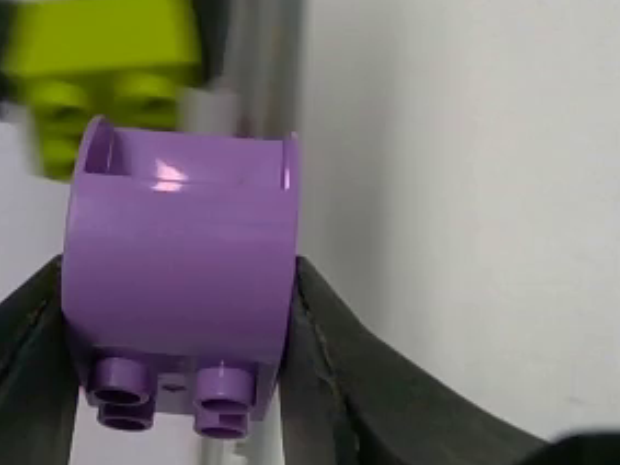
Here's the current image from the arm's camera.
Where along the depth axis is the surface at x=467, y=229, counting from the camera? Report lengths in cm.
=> 40.7 centimeters
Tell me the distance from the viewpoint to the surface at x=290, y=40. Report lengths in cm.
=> 50.5 centimeters
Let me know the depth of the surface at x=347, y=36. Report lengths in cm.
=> 48.8 centimeters
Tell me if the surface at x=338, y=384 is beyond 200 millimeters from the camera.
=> no
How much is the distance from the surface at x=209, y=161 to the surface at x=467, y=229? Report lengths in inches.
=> 11.4 inches
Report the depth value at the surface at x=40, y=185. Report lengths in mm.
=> 579 millimeters
